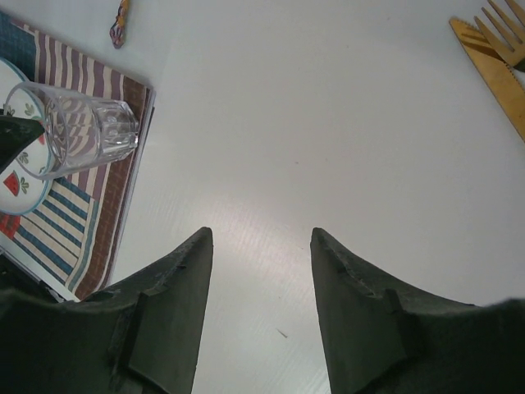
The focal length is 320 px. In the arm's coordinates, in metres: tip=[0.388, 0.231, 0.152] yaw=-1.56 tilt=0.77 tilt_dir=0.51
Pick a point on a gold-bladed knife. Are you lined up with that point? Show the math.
Gold-bladed knife: pixel (496, 73)
Spot straight below the gripper: (329, 181)
Offset right in the image ≈ 0.110 m
Offset up in the image ≈ 0.083 m
Image right, in the arm's axes = (cos(yaw), sin(yaw)) = (cos(-1.56), sin(-1.56)) = (0.011, -1.000)
Image up, in the arm's axes = (-sin(yaw), cos(yaw)) = (1.000, 0.011)
Move = offset right × image right + offset up × image up = 0.110 × (0.011, -1.000) + 0.083 × (1.000, 0.011) = (0.084, -0.109) m
Goal = tip + move = (0.388, 0.231) + (0.084, -0.109) = (0.472, 0.122) m
Distance to move = √(0.084² + (-0.109)²) = 0.138 m
Lined up (within 0.02 m)? 0.138 ≥ 0.02, so no
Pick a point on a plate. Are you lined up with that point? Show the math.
Plate: pixel (22, 192)
Spot straight below the gripper: (329, 181)
Offset right in the image ≈ -0.416 m
Offset up in the image ≈ -0.048 m
Image right, in the arm's axes = (cos(yaw), sin(yaw)) = (cos(-1.56), sin(-1.56)) = (0.011, -1.000)
Image up, in the arm's axes = (-sin(yaw), cos(yaw)) = (1.000, 0.011)
Move = offset right × image right + offset up × image up = -0.416 × (0.011, -1.000) + (-0.048) × (1.000, 0.011) = (-0.053, 0.415) m
Goal = tip + move = (0.388, 0.231) + (-0.053, 0.415) = (0.335, 0.646) m
Distance to move = √((-0.053)² + 0.415²) = 0.418 m
Lined up (within 0.02 m)? 0.418 ≥ 0.02, so no
